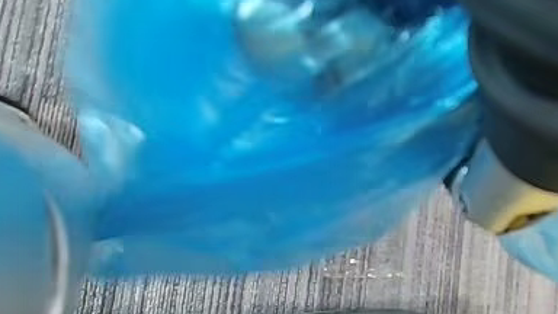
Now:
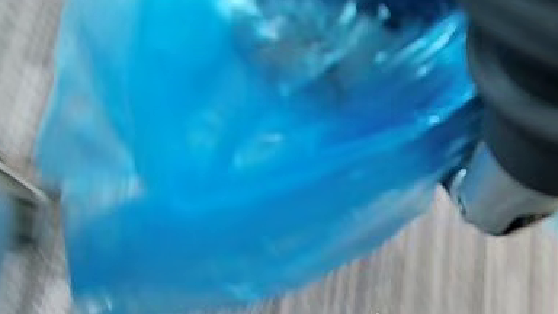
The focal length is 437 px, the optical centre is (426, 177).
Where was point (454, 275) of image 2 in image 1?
[432, 217]
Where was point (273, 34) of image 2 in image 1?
moved
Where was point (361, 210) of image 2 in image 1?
moved
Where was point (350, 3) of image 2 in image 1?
moved
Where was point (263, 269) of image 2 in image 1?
moved
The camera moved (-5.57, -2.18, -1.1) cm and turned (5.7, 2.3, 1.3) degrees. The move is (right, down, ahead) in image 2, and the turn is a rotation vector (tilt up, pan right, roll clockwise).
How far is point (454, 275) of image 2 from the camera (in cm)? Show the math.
In image 1: (432, 217)
Lens distortion: small
Corrected for the turn = (432, 217) rotated by (-5.7, -2.3, -1.3) degrees = (416, 261)
Shift in x = 416 - 454 = -38 px
Pixels from centre = 416 - 426 = -10 px
Depth = (focal length * move right - pixels from centre * move ahead) / shift = (437 * (-5.57) - (-10) * (-1.1)) / (-38) = (-2434.09 - 11) / (-38) = -2445.09 / (-38) = 64.3 cm
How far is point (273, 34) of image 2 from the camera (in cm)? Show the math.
In image 1: it moved, so can't triangulate
Depth by eye ≈ 10.6 cm
